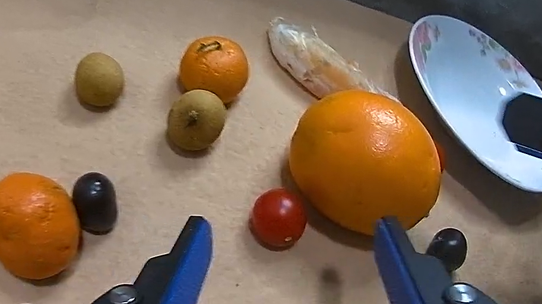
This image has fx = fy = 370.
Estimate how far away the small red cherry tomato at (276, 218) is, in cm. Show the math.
Real span ≈ 2.5 cm
Edge pixels: (252, 206), (304, 232)
Span in the image = √((304 − 252)² + (232 − 206)²) = 58 px
Distance = focal length × real span ÷ span in the image = 370 × 2.5 ÷ 58 = 15.9 cm
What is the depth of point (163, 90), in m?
0.183
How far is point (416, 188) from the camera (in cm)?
15.1
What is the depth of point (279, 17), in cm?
25.7
